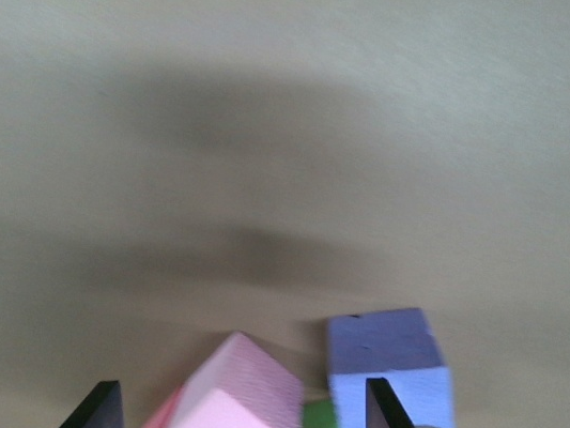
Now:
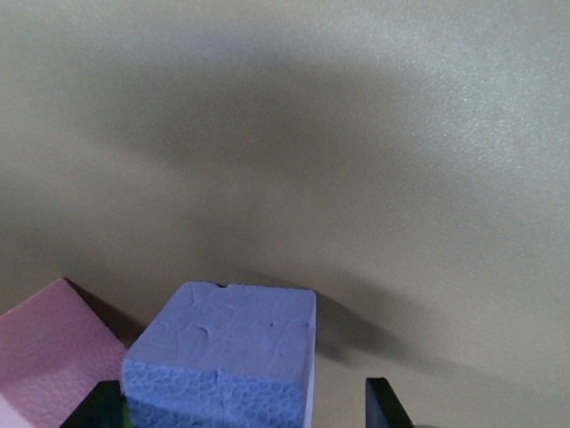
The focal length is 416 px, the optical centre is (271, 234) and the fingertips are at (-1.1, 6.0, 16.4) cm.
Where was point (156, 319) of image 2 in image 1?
[333, 346]
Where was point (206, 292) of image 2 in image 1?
[350, 323]
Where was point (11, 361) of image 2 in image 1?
[242, 390]
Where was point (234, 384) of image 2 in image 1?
[404, 377]
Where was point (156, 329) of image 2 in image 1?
[338, 352]
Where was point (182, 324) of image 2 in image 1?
[352, 346]
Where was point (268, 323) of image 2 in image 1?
[403, 335]
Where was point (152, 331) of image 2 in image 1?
[336, 354]
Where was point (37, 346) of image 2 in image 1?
[249, 378]
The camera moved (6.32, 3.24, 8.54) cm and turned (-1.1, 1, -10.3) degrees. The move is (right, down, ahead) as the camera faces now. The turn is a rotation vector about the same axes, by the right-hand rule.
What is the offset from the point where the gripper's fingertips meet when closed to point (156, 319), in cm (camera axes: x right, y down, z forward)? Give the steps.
Match in image 1: (333, 346)
Lens distortion: small
With the camera's turn undone = (333, 346) rotated by (1.1, -1, 10.3) degrees = (305, 346)
Shift in x = 305 - 156 = 149 px
Pixels from centre = 305 - 271 = 34 px
Depth = (focal length · move right - pixels from centre · move ahead) / shift = (416 · 6.32 - 34 · 8.54) / 149 = (2629.12 - 290.36) / 149 = 2338.76 / 149 = 15.7 cm
Right of the camera = (x - centre x) · depth / focal length = (156 - 271) · 15.7 / 416 = -4.3 cm
Down from the camera = (y - centre y) · depth / focal length = (319 - 234) · 15.7 / 416 = 3.2 cm
Offset = (right, down, depth) - fingertips = (-4.3, 3.2, 15.7) - (-1.1, 6.0, 16.4) = (-3.2, -2.8, -0.7) cm
Is that point where the fingertips would close? no
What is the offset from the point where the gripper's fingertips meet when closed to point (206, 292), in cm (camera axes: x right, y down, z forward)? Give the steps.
Match in image 1: (350, 323)
Lens distortion: small
With the camera's turn undone = (350, 323) rotated by (1.1, -1, 10.3) degrees = (326, 326)
Shift in x = 326 - 206 = 120 px
Pixels from centre = 326 - 271 = 55 px
Depth = (focal length · move right - pixels from centre · move ahead) / shift = (416 · 6.32 - 55 · 8.54) / 120 = (2629.12 - 469.7) / 120 = 2159.42 / 120 = 18.0 cm
Right of the camera = (x - centre x) · depth / focal length = (206 - 271) · 18.0 / 416 = -2.8 cm
Down from the camera = (y - centre y) · depth / focal length = (292 - 234) · 18.0 / 416 = 2.5 cm
Offset = (right, down, depth) - fingertips = (-2.8, 2.5, 18.0) - (-1.1, 6.0, 16.4) = (-1.7, -3.5, 1.6) cm
Is that point where the fingertips would close? no
